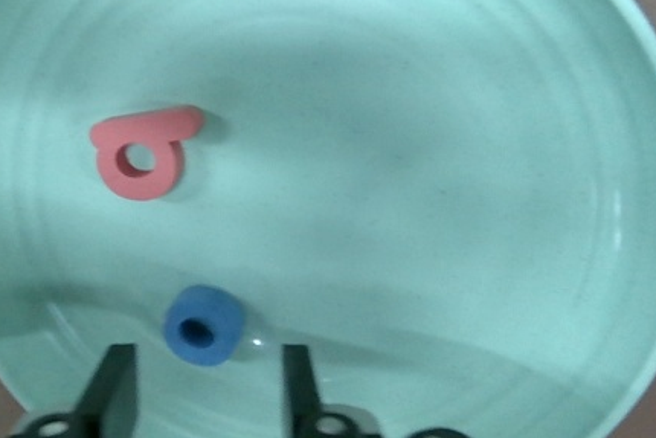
Find the left/right offset of the green plate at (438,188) relative to the tips of the gripper.
A: 6 centimeters to the right
B: 6 centimeters to the left
=> A
